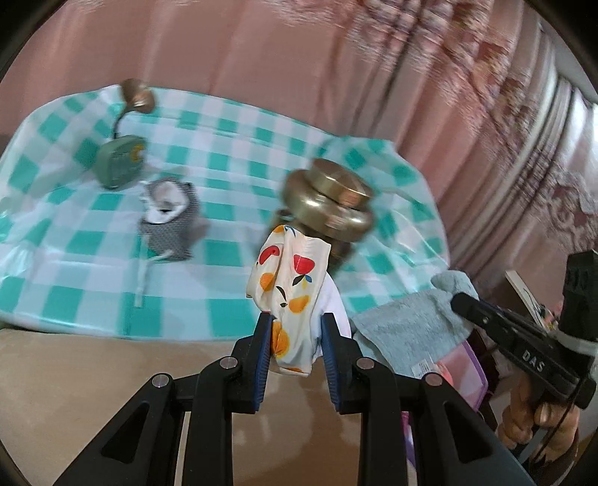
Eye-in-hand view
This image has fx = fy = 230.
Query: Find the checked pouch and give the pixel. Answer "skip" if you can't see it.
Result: (169, 221)
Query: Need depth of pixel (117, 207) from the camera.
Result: About 30.3 cm
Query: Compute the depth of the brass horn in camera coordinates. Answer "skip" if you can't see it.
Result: About 26.3 cm
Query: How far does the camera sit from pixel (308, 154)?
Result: About 67.3 cm
